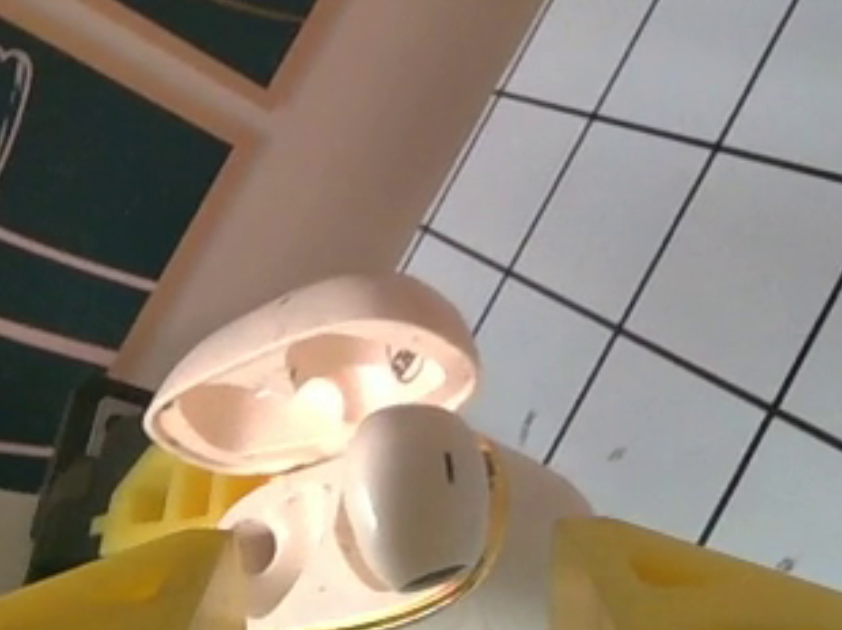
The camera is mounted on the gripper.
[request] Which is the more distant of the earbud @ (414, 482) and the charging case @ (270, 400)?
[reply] the charging case
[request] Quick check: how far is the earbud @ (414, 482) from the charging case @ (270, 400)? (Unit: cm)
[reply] ~3 centimetres
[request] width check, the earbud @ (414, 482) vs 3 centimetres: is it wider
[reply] no
